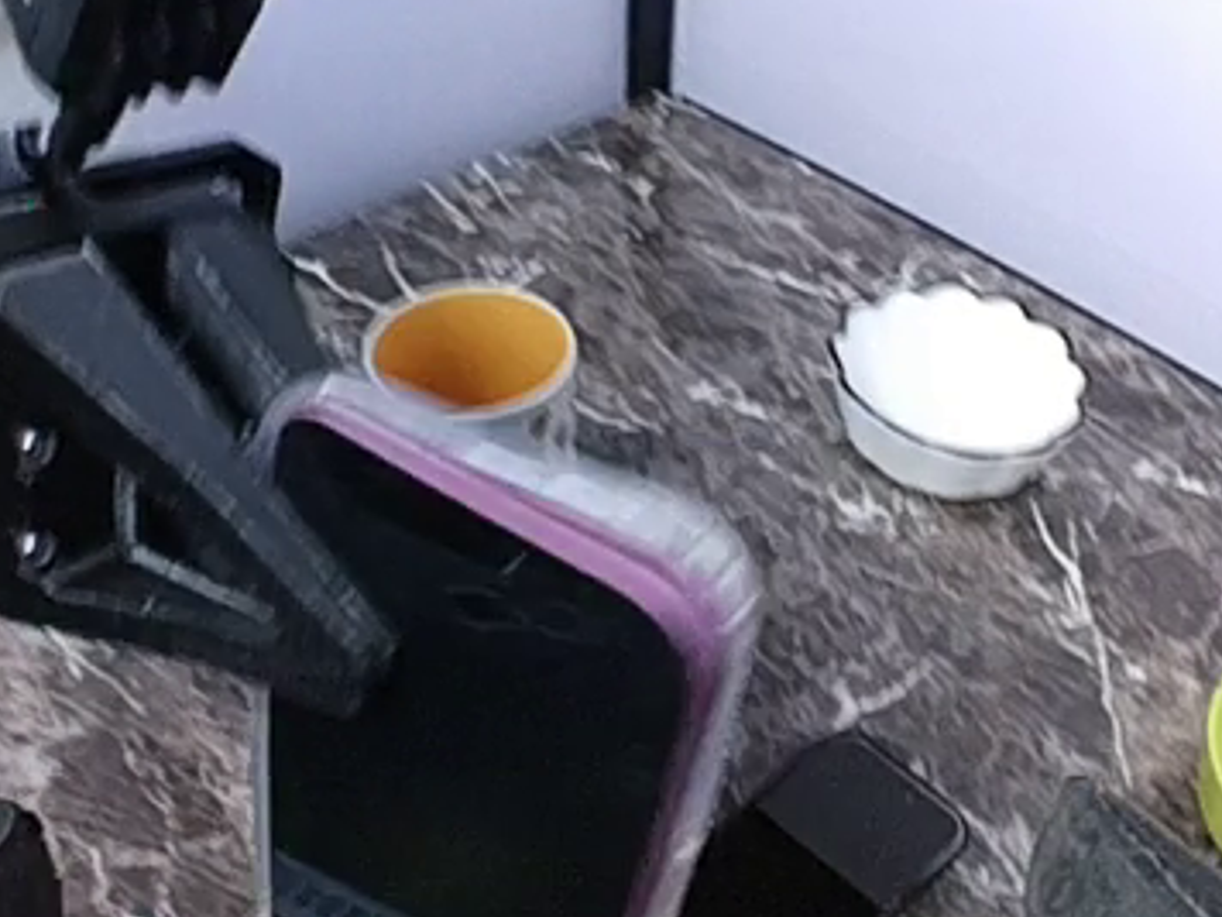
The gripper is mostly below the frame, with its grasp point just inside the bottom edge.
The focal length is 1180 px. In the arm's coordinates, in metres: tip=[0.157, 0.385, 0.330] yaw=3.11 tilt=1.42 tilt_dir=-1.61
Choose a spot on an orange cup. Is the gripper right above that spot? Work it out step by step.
Orange cup: at (468, 358)
Spot straight below the gripper: below the image
Offset right in the image ≈ -0.032 m
Offset up in the image ≈ 0.363 m
Image right, in the arm's axes = (cos(yaw), sin(yaw)) = (cos(3.11), sin(3.11)) = (-1.000, 0.032)
Image up, in the arm's axes = (-sin(yaw), cos(yaw)) = (-0.032, -1.000)
Move = offset right × image right + offset up × image up = -0.032 × (-1.000, 0.032) + 0.363 × (-0.032, -1.000) = (0.020, -0.364) m
New position = tip + move = (0.157, 0.385) + (0.020, -0.364) = (0.177, 0.021) m
Distance to move = √(0.020² + (-0.364)²) = 0.365 m
Lined up (within 0.02 m)? 0.365 ≥ 0.02, so no
